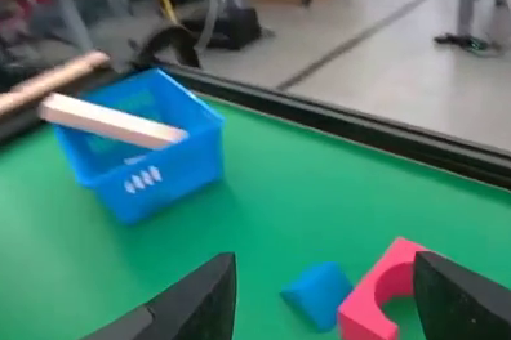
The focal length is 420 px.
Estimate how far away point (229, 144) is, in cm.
40.3
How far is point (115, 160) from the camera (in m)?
0.400
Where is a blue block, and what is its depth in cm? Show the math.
Pixel: (318, 292)
Endpoints: (301, 316), (345, 272)
Span in pixels = √((345 − 301)² + (316 − 272)²) = 62 px
Real span ≈ 3.7 cm
Distance from the camera = focal length × real span / span in pixels = 420 × 3.7 / 62 = 25.1 cm
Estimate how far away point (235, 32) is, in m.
2.612
